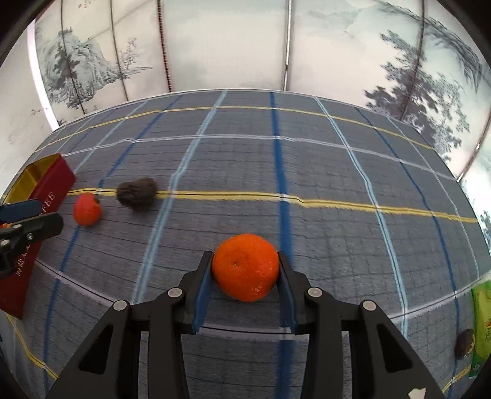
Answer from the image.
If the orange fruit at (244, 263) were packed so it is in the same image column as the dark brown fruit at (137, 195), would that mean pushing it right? no
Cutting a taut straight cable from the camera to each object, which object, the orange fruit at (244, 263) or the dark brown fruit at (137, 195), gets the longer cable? the dark brown fruit
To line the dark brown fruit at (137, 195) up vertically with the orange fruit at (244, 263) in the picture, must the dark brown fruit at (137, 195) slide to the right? yes
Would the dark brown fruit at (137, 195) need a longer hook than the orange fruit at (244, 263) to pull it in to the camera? yes
